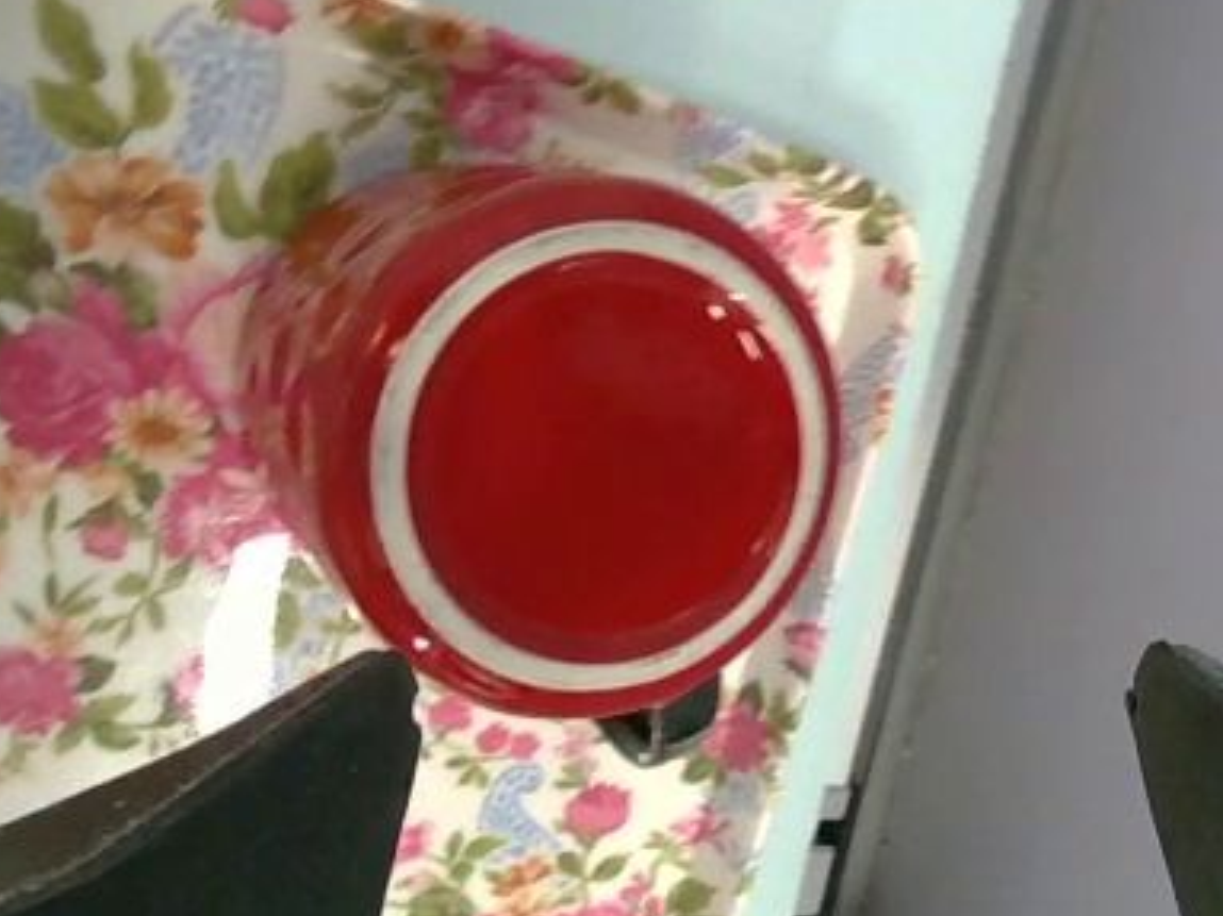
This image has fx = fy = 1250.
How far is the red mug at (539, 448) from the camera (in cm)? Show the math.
Real span ≈ 7.8 cm
Opposite edges: (539, 170), (539, 713)
Apparent span = 713 - 170 = 543 px
Depth = focal length × real span / apparent span = 1250 × 7.8 / 543 = 18.0 cm
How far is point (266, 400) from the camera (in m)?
0.21
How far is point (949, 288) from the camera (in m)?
0.30
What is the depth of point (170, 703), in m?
0.24
